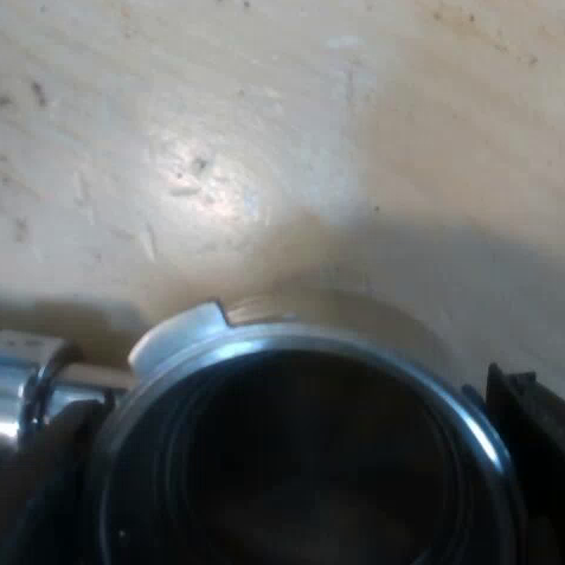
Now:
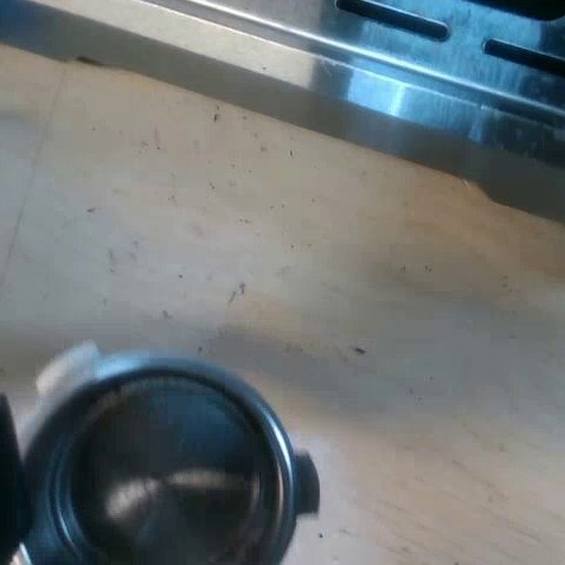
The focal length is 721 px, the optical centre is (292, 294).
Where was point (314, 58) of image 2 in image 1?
out of view
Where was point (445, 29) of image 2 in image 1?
out of view
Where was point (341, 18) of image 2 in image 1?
out of view
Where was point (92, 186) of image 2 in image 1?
out of view
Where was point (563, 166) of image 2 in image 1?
out of view
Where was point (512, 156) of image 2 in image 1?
out of view
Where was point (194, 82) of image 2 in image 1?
out of view
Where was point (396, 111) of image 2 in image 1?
out of view
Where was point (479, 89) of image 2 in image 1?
out of view
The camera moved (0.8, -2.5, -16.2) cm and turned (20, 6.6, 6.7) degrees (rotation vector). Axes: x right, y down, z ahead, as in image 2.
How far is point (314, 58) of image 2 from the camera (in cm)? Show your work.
Same point in image 1: out of view, so can't triangulate
Depth by eye ≈ 23.1 cm
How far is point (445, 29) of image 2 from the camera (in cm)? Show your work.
Same point in image 1: out of view, so can't triangulate
Depth by eye ≈ 22.7 cm
